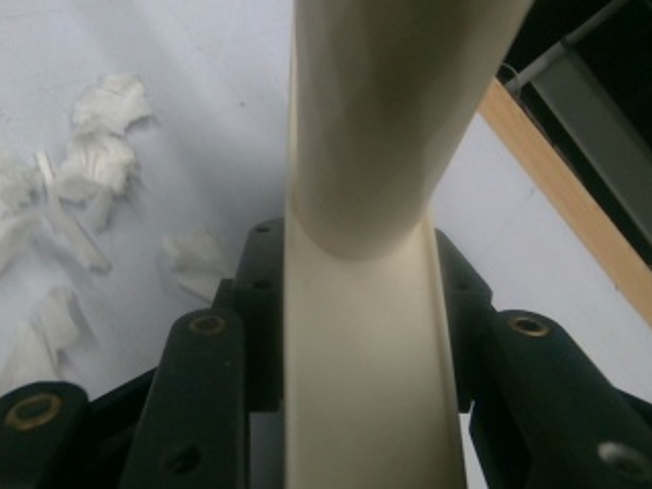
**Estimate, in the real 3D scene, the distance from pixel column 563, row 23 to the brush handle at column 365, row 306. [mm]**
1549 millimetres

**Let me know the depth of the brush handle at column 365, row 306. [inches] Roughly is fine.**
3 inches

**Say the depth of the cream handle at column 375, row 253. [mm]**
87 millimetres

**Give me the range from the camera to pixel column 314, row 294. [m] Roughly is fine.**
0.08 metres

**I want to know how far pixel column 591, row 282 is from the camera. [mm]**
267 millimetres

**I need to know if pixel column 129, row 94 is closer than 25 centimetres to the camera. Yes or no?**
yes

